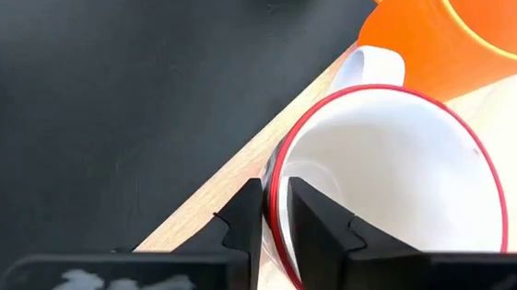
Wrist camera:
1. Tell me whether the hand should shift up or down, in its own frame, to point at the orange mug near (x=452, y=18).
up
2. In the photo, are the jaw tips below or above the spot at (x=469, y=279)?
Above.
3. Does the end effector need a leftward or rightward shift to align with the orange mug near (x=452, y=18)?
right
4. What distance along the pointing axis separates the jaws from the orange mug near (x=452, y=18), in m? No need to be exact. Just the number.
0.05
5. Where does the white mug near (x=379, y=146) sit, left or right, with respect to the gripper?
right
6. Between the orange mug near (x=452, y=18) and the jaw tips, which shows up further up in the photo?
The orange mug near (x=452, y=18).
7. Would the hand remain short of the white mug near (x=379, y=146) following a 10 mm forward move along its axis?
Yes.
